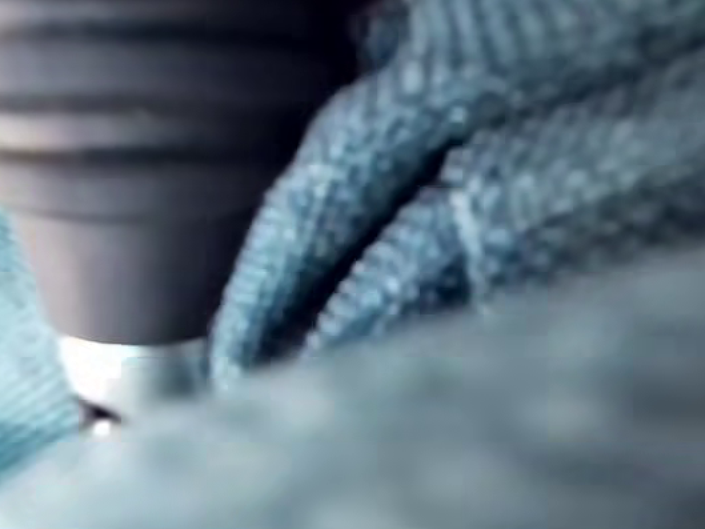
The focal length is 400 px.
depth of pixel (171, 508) Roughly 0.073 meters.
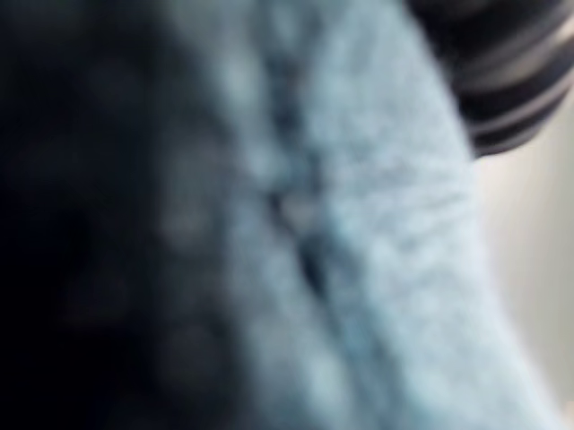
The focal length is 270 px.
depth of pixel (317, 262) Roughly 0.061 meters.
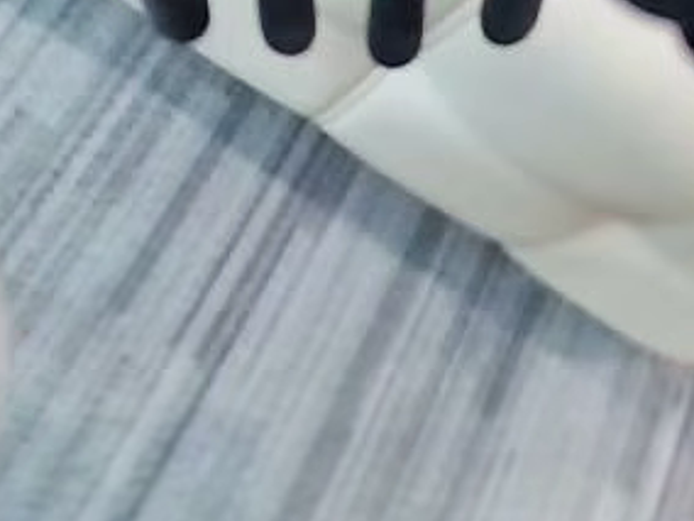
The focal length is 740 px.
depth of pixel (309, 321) Roughly 0.639 meters.
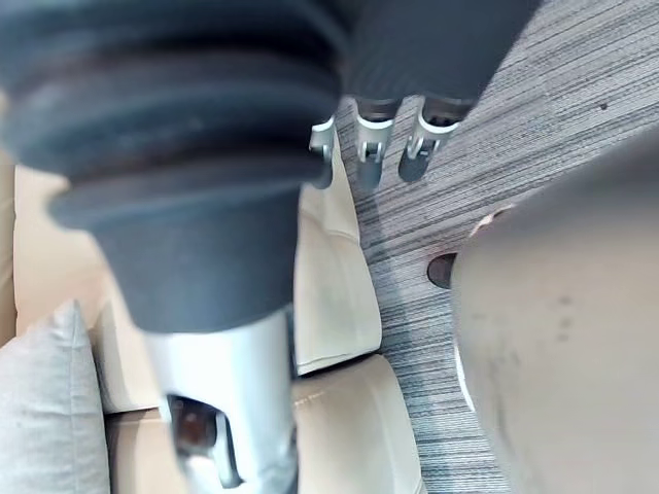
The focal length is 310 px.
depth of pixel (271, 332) Roughly 0.069 meters.
